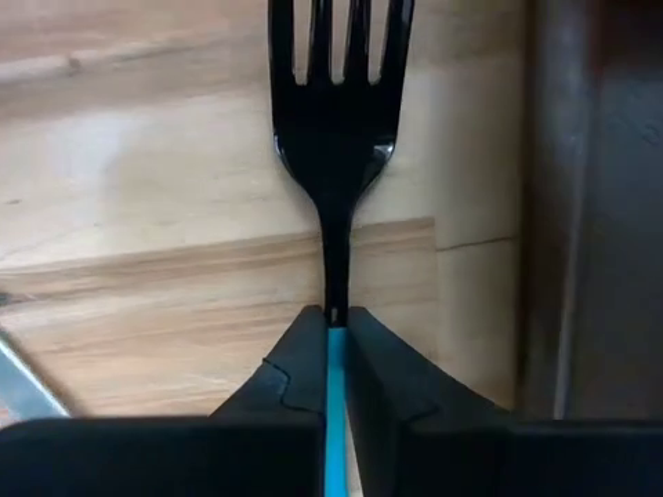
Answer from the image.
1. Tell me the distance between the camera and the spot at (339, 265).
0.098 meters
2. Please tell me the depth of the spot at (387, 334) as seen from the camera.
0.088 meters
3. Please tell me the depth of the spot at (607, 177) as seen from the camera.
0.095 meters
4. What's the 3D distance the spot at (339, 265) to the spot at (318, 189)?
0.018 meters
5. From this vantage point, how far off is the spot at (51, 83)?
0.088 meters
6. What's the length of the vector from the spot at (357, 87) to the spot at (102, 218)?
0.063 meters
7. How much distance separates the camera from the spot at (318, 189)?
0.092 meters
